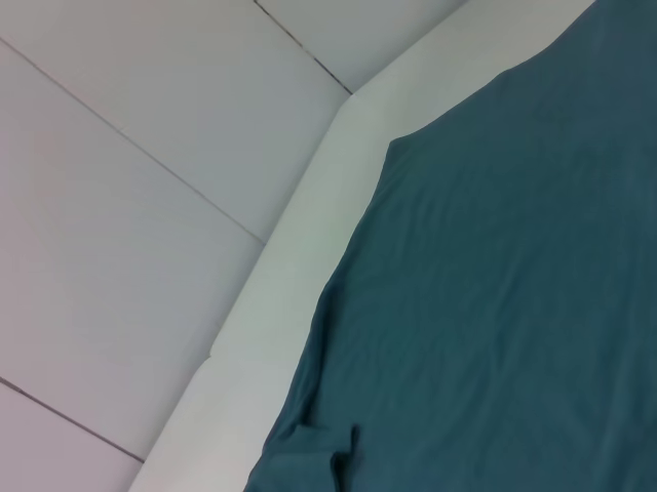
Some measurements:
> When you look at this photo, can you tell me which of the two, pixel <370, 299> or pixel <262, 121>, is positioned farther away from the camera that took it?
Pixel <262, 121>.
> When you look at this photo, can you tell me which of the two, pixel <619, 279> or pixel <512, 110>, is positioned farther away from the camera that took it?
Pixel <512, 110>.
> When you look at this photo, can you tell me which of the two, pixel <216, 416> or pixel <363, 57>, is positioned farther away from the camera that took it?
Pixel <363, 57>.
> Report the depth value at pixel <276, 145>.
43.0 in.
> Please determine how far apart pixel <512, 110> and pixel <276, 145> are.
22.7 in.
